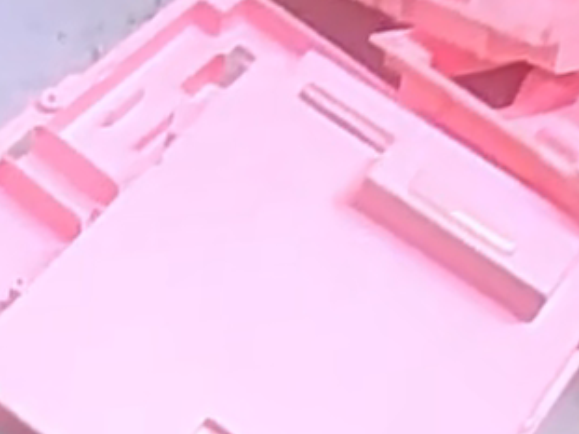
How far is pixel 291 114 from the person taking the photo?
1.377ft

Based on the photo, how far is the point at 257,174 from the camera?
0.404m

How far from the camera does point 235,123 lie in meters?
0.418

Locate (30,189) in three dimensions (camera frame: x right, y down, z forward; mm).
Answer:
(-72, -8, 405)

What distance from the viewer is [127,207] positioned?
0.388m

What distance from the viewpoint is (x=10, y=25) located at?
19.54 inches

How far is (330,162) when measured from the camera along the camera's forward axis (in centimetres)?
41.1

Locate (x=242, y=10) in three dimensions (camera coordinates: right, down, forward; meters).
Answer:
(-0.015, -0.064, 0.459)

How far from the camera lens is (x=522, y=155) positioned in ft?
1.400

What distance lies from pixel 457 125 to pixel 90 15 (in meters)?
0.149

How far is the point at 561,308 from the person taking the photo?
15.65 inches

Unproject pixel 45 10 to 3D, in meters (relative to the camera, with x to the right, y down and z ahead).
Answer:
(-0.084, -0.071, 0.504)

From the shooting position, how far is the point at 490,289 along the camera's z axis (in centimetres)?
39.3
